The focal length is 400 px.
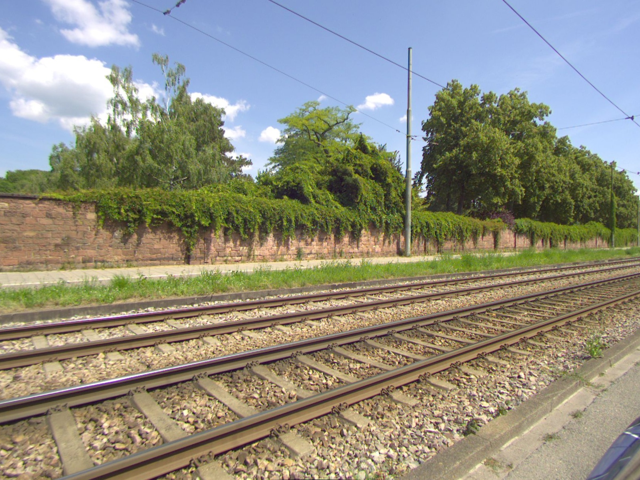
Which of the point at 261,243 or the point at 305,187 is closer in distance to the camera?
the point at 261,243

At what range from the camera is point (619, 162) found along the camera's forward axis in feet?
254

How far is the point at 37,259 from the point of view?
1134cm

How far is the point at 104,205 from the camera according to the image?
12287 millimetres

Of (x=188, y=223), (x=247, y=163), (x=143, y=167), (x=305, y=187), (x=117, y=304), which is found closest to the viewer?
(x=117, y=304)

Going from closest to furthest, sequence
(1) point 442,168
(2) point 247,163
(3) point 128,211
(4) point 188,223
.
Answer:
(3) point 128,211, (4) point 188,223, (1) point 442,168, (2) point 247,163

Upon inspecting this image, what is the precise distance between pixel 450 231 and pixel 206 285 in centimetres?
2082

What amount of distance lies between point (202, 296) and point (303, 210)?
31.6ft

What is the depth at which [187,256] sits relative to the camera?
1423 centimetres

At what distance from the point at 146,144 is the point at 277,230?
15.7 m

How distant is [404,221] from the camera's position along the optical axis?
2293 cm

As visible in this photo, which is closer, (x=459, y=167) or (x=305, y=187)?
(x=305, y=187)

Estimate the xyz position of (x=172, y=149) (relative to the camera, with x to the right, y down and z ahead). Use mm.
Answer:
(-9933, -5885, 26602)

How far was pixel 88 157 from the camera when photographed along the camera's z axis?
39.3m

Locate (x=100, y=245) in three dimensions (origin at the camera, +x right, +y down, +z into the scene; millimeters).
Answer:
(-6886, 159, 12407)

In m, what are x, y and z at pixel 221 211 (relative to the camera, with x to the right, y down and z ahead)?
(-3.64, -1.03, 14.66)

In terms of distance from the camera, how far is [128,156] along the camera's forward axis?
89.6 ft

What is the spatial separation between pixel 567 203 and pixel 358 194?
41434 millimetres

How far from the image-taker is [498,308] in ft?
28.9

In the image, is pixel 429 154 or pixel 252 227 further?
pixel 429 154

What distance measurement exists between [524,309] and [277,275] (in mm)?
5903

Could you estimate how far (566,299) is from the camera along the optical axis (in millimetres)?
10149

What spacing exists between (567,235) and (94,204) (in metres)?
48.3
